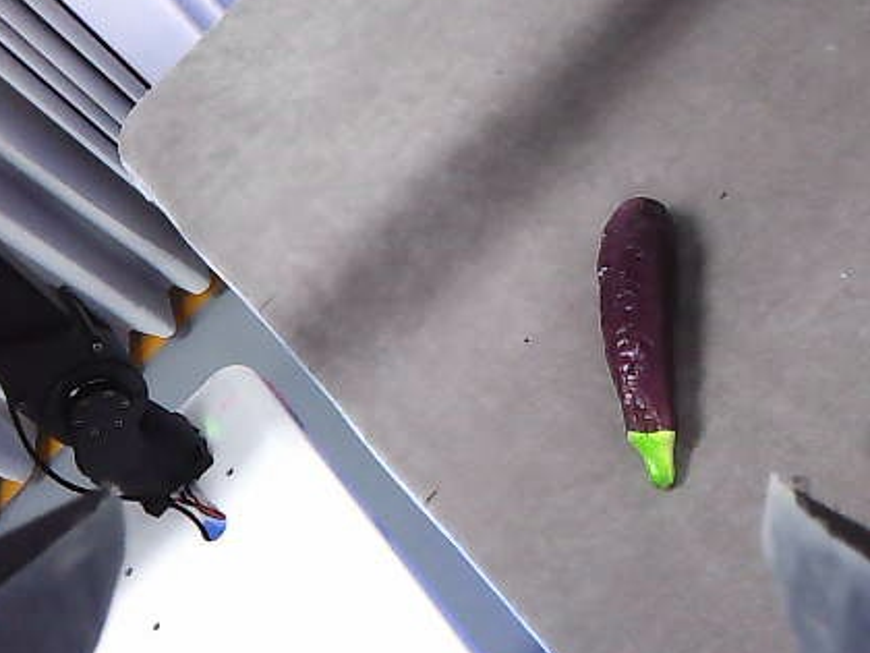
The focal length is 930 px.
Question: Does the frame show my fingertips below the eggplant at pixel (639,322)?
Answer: yes

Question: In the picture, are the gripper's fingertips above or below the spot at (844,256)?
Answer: below

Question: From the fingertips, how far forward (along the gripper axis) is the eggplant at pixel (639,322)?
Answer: 34.6 cm

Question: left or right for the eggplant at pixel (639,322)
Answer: right

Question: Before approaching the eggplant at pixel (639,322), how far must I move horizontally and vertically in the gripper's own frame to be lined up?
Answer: right: 9.7 cm / down: 10.4 cm

